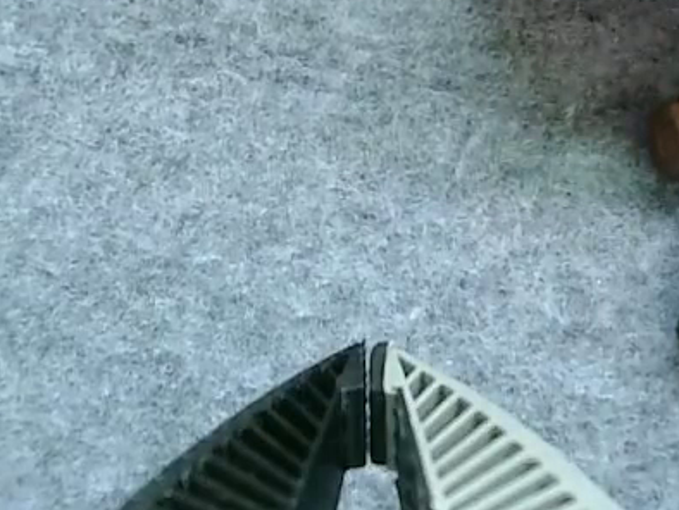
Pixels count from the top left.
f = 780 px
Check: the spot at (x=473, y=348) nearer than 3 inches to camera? No.
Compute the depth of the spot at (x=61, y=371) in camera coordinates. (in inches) 5.8 inches.
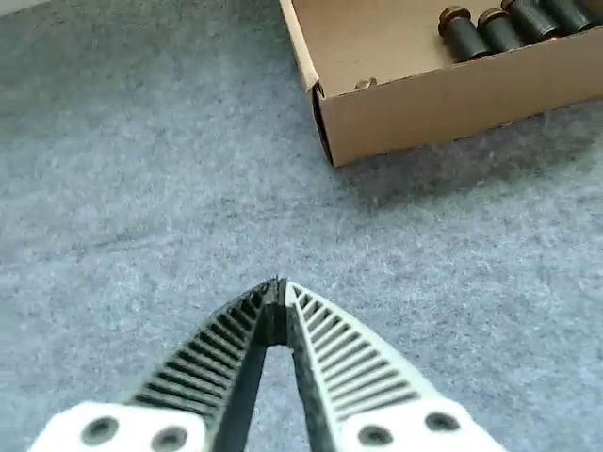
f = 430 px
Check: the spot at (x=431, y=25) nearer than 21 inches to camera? Yes.
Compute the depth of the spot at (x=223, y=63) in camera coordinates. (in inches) 11.3 inches.
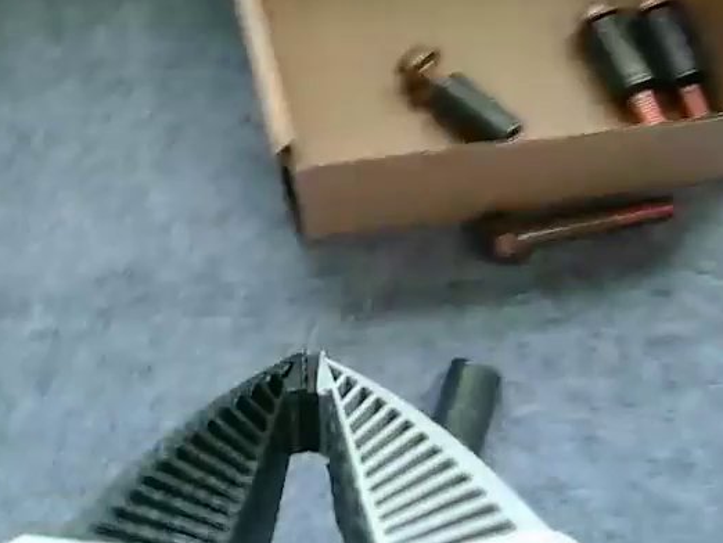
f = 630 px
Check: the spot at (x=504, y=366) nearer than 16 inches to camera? Yes.
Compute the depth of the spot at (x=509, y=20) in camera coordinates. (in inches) 10.3 inches.
